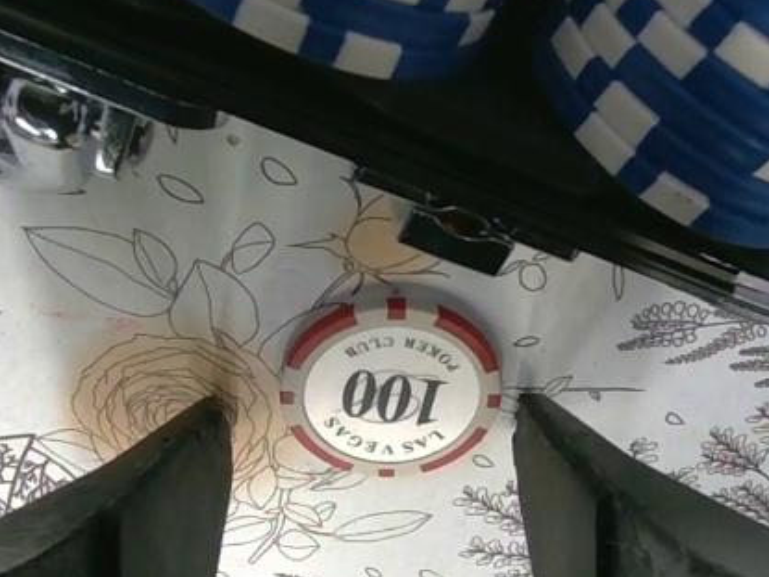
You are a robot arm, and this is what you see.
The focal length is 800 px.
The red-and-white chip at column 393, row 362 width? (in mm) Answer in a sentence.

The width across the red-and-white chip at column 393, row 362 works out to 40 millimetres.

What's the camera's distance to the red-and-white chip at column 393, row 362? (in mm) Answer in a sentence.

Measured from the camera, the red-and-white chip at column 393, row 362 is 144 millimetres away.

